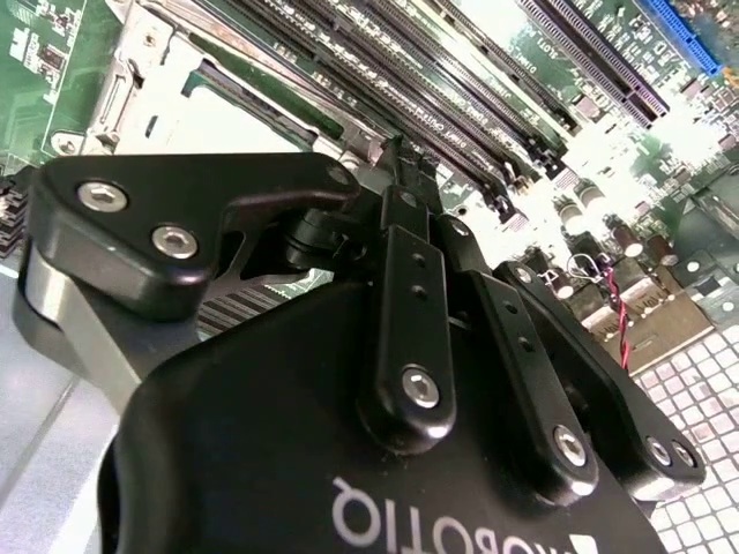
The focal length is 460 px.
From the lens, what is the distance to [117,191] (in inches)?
3.06

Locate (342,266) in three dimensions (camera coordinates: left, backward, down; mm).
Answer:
(6, -119, -2)

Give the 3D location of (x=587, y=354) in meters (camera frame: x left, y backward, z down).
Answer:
(-0.052, -0.108, 0.019)

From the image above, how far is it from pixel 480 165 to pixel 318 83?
6.0 centimetres

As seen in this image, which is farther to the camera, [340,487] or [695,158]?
[695,158]

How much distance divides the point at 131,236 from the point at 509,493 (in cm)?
7.2

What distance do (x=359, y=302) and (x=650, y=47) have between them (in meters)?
0.120

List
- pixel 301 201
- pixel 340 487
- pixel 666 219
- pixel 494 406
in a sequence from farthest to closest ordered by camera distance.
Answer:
pixel 666 219 > pixel 301 201 > pixel 494 406 > pixel 340 487

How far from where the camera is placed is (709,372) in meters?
0.153

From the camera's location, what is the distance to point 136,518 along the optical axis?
1.96 inches

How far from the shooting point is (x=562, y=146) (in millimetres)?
140

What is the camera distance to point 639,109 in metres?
0.135

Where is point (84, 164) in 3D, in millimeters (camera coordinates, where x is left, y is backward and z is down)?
(49, -78, -19)

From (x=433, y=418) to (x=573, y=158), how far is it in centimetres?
10.6

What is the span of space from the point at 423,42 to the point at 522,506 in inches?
4.75

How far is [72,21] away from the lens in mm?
130

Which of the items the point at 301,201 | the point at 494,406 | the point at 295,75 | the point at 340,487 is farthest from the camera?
the point at 295,75

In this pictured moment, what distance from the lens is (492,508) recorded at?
68 mm

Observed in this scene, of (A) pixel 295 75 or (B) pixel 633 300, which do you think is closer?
(A) pixel 295 75

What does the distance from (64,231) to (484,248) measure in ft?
0.474

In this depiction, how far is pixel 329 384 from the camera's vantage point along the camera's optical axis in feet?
0.236

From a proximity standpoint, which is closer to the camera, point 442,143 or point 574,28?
point 574,28

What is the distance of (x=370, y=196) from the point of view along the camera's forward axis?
0.428ft
